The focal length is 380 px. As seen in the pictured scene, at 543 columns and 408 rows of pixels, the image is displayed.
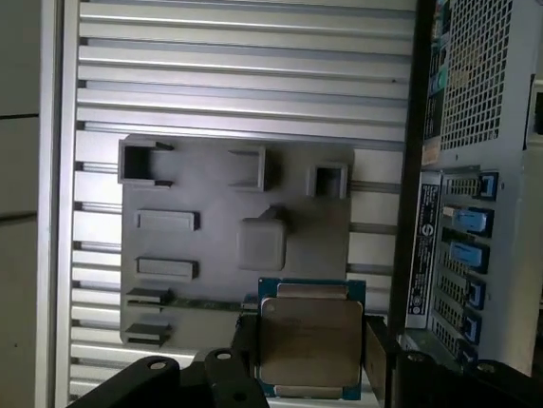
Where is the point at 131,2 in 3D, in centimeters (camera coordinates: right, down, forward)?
(-13.3, -19.1, 36.2)

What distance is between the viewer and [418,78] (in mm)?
327

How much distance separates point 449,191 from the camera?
12.21 inches

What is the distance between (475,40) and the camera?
0.25 metres

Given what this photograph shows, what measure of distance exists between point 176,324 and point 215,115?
20.7cm

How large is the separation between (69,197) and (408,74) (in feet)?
1.14

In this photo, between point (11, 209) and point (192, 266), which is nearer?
point (192, 266)

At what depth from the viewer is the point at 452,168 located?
0.26 m

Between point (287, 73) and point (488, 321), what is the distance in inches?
10.38

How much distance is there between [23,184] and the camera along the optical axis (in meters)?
1.25

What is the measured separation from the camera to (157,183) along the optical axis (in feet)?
1.14

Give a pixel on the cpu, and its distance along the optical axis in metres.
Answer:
(310, 340), 0.156 metres

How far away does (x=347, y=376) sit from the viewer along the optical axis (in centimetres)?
15.6

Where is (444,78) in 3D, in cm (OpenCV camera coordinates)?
(13.5, -9.7, 28.9)

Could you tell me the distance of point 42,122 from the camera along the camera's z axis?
373 mm

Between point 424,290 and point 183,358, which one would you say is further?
point 183,358

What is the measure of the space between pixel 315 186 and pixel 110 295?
23.5 cm
